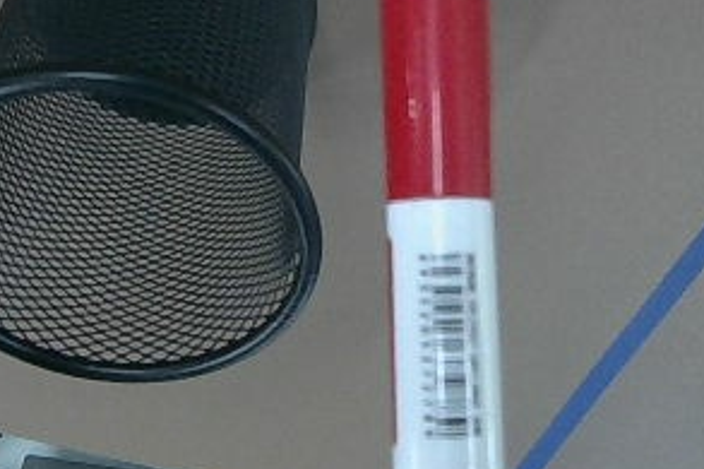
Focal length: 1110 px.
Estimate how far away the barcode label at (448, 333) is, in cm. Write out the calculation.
Physical span ≈ 2.3 cm
Endpoints: (446, 253), (451, 436)
Span in pixels = √((451 - 446)² + (436 - 253)²) = 183 px
Depth = focal length × physical span / span in pixels = 1110 × 2.3 / 183 = 14.0 cm
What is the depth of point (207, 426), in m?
0.46
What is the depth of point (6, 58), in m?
0.24
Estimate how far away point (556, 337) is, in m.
0.42
